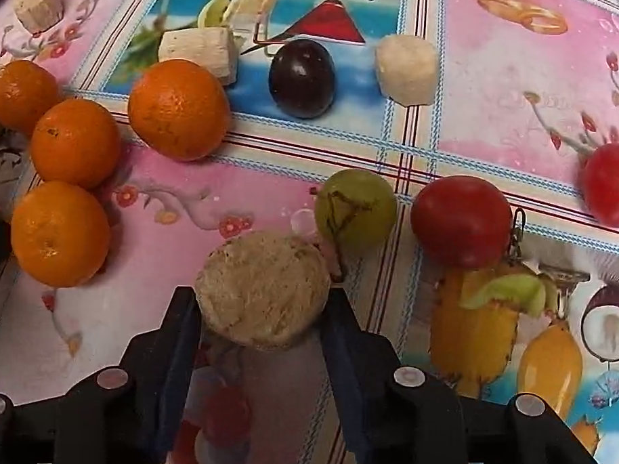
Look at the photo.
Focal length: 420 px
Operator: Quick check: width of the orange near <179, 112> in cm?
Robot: 3.6
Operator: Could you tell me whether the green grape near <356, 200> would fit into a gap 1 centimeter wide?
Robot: no
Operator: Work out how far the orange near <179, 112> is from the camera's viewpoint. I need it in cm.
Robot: 13.1
